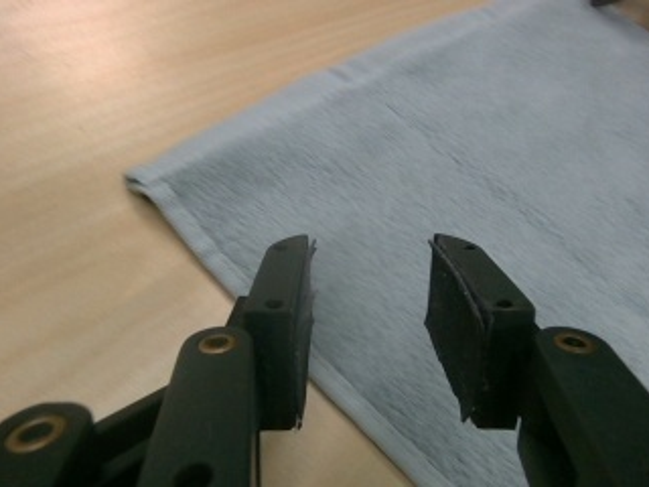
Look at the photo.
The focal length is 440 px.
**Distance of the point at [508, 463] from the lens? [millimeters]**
111 mm

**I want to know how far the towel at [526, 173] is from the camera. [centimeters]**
20.1 cm

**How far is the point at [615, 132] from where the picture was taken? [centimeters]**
24.0 cm

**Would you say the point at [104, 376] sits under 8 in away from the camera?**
yes

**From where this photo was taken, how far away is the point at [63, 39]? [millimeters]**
178 mm

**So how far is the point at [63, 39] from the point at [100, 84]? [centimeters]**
2.9 cm

